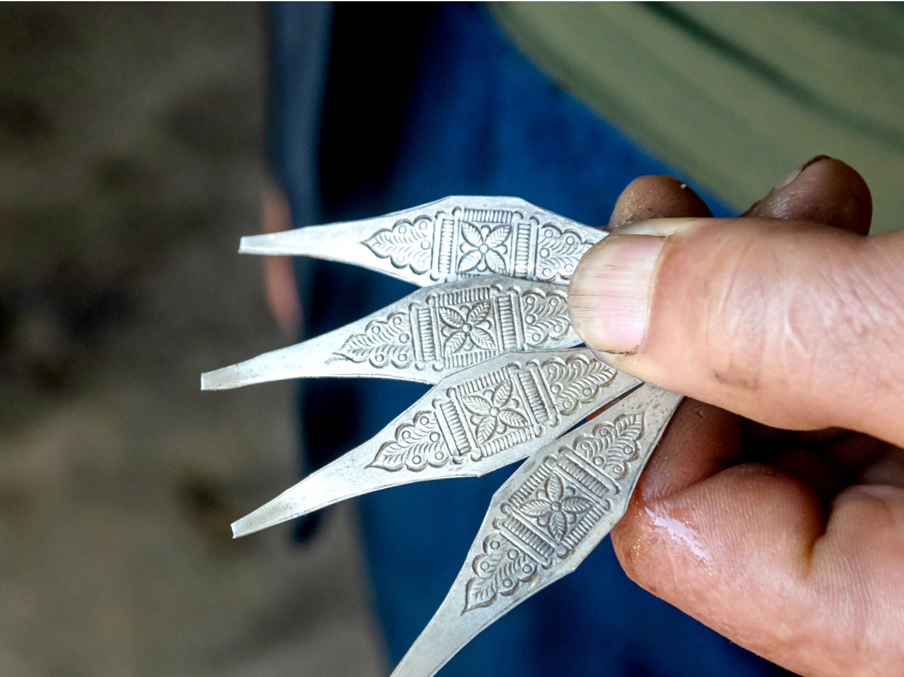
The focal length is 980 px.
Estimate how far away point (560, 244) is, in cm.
13.4
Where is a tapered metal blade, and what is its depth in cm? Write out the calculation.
Position in the image: (460, 428)
Edges: (235, 525), (630, 376)
Size in the image = √((630 - 235)² + (525 - 376)²) = 422 px
Physical size ≈ 5.5 cm
Distance from the camera = focal length × physical size / size in the image = 980 × 5.5 / 422 = 12.8 cm
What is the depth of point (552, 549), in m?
0.126
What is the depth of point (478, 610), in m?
0.124
